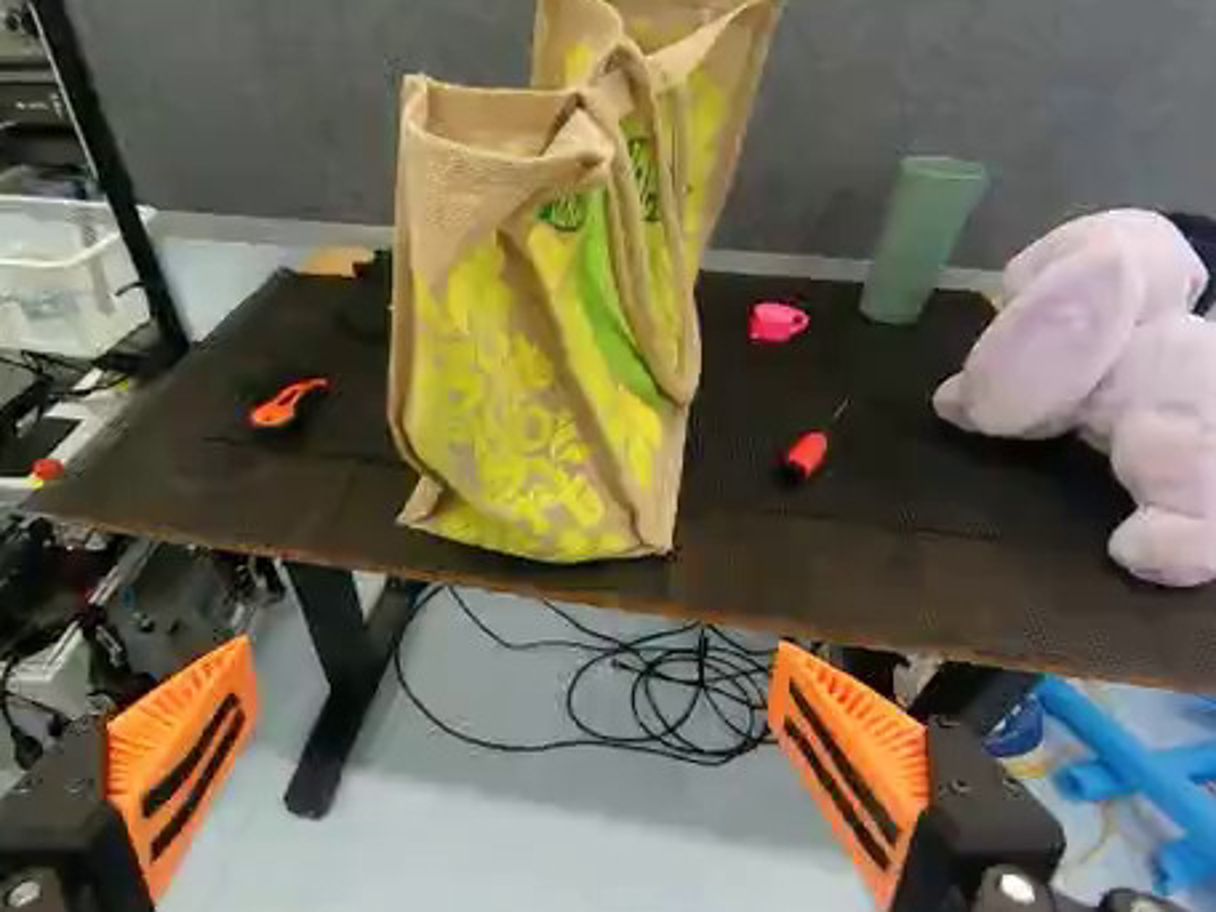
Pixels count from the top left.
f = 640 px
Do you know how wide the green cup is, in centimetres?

7.6

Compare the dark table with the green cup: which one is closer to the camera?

dark table

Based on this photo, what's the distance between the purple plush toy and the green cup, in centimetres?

34.8

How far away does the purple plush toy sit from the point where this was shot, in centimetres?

45.7

